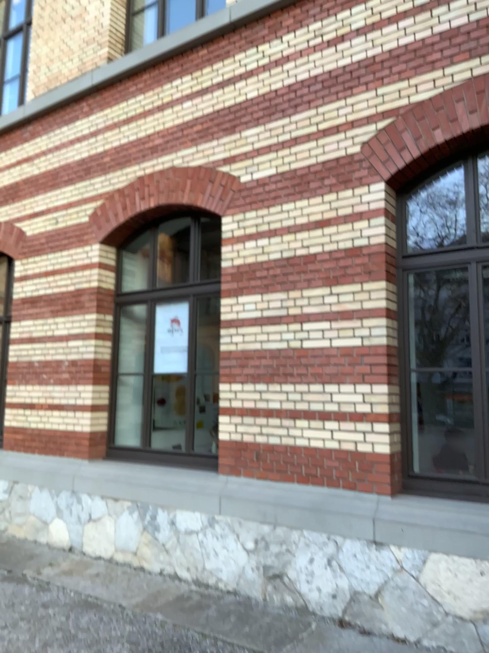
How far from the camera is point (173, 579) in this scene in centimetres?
449

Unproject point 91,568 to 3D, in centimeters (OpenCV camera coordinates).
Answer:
(-132, 216, 473)

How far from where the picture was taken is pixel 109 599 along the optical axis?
13.5ft

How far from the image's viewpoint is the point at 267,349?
4.62m

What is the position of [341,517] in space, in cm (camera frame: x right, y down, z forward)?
(72, 145, 399)

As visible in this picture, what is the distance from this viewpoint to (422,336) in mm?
4633

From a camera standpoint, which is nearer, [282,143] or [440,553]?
[440,553]

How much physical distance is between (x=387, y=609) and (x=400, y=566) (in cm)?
31

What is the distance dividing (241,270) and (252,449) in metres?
1.56

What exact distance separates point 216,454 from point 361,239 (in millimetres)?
2233

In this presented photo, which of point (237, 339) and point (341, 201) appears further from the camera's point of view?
point (237, 339)

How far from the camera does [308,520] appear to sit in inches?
163

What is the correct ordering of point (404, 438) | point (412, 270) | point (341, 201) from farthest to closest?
1. point (412, 270)
2. point (341, 201)
3. point (404, 438)

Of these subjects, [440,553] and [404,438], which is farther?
[404,438]

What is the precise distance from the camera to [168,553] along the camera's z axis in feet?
16.1

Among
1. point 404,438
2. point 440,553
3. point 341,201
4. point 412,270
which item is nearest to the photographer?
point 440,553

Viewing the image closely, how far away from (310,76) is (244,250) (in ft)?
5.24

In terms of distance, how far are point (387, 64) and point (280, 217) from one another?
4.76ft

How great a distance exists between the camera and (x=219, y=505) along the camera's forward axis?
458cm

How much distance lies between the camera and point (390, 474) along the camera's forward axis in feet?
13.0

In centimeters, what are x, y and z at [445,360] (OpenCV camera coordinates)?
(156, 31, 421)

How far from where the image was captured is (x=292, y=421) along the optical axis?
442 cm

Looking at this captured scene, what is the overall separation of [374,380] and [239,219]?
6.29 feet
